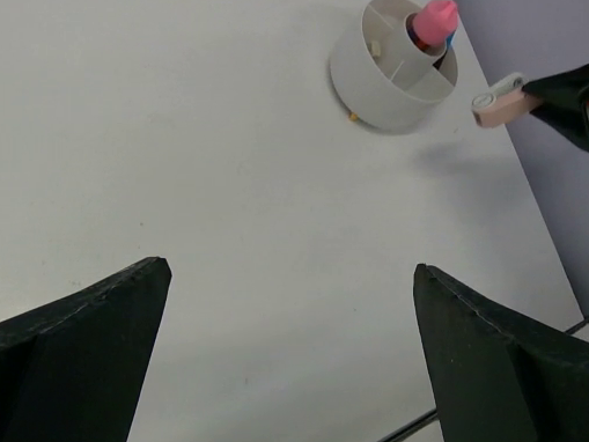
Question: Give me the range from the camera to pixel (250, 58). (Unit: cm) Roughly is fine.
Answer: 55 centimeters

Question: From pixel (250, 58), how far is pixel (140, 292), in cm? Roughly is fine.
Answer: 47 centimeters

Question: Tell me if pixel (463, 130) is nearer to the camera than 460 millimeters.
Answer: no

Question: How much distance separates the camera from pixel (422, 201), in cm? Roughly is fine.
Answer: 60 centimeters

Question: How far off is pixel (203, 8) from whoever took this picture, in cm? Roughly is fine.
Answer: 54 centimeters

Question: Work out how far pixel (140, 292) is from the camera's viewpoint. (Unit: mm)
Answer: 130 millimeters

